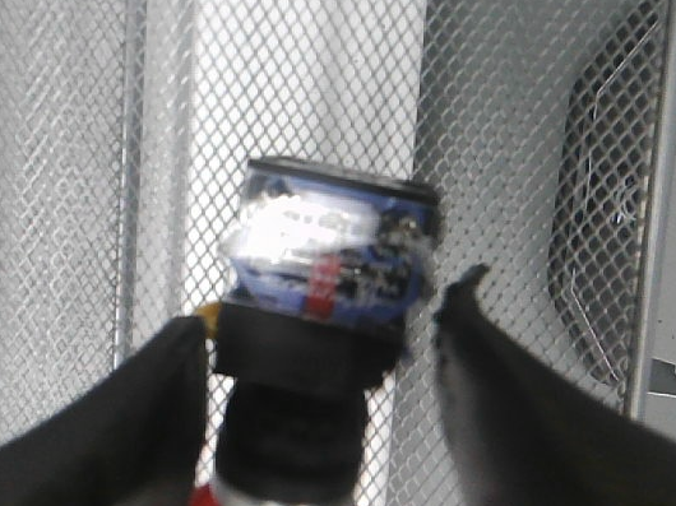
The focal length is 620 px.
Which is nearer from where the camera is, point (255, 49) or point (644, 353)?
point (644, 353)

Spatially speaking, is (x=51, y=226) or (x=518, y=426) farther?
(x=51, y=226)

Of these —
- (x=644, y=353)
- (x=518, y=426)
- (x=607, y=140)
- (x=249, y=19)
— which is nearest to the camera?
(x=518, y=426)

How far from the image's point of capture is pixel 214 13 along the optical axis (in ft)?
0.76

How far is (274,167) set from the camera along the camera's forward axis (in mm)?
112

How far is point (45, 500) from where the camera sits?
6.4 centimetres

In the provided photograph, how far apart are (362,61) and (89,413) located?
0.18 m

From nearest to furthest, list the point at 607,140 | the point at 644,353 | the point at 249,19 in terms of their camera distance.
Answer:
the point at 644,353
the point at 607,140
the point at 249,19

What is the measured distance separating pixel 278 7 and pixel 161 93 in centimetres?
5.6

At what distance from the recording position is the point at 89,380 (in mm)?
245

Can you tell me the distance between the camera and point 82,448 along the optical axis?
73 mm

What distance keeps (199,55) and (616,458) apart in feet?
0.68

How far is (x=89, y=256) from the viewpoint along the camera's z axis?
0.23 meters

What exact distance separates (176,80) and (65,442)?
18.7 centimetres

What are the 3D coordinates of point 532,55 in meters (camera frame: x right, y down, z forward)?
(0.069, -0.070, 0.220)

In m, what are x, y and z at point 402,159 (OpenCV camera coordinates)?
(0.024, -0.035, 0.235)

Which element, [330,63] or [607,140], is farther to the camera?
[330,63]

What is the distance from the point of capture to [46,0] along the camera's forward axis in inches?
8.25

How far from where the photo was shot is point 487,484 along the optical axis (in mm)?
91

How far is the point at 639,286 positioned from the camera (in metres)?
0.18

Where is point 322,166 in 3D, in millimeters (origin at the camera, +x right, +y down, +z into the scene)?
(-3, -16, 113)

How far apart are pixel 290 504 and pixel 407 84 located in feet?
0.54

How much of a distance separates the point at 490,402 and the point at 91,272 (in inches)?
7.20
